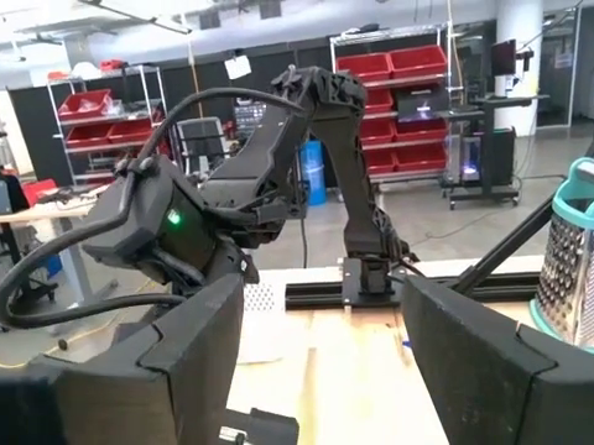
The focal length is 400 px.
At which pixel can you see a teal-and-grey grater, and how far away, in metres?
(590, 267), 0.518 metres

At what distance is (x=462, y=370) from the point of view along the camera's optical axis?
78mm

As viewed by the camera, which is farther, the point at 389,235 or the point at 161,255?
the point at 389,235

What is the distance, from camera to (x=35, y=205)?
2.27 meters

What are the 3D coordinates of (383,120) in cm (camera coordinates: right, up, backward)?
(88.0, 104.9, -414.2)

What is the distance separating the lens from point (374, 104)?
410.7cm

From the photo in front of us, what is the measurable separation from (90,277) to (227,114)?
2.16 m

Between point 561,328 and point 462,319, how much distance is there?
0.61 m

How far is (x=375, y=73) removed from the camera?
156.87 inches

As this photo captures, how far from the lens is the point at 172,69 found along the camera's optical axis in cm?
437.2

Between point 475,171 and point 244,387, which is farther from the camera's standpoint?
point 475,171

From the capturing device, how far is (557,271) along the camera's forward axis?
569 mm

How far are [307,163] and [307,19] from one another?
69.18 inches

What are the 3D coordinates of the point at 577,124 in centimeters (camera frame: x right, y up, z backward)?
(330.5, 116.1, -475.9)

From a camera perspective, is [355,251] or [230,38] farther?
[230,38]

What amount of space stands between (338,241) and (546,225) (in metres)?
2.69

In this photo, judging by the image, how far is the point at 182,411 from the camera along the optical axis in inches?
2.51

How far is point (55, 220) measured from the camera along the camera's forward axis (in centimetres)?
249.7
